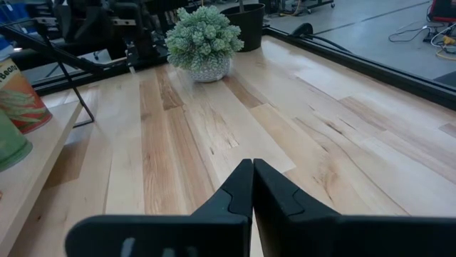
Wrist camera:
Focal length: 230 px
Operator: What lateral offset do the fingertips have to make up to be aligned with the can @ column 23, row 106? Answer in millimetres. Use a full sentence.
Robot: The horizontal offset in the image from the tool tip to the can @ column 23, row 106 is 306 mm left.
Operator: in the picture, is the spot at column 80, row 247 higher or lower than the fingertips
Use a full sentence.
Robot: In the picture, the spot at column 80, row 247 appears lower than the fingertips.
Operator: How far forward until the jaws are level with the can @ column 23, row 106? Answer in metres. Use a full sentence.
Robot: Along the tool axis, the can @ column 23, row 106 sits beyond the tool tip by 0.223 m.
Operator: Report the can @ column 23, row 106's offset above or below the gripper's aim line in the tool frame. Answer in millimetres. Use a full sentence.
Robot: The gripper's vertical error to the can @ column 23, row 106, expressed in its own frame, is 30 mm down.
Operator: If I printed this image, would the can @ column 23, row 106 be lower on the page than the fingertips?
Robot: No.
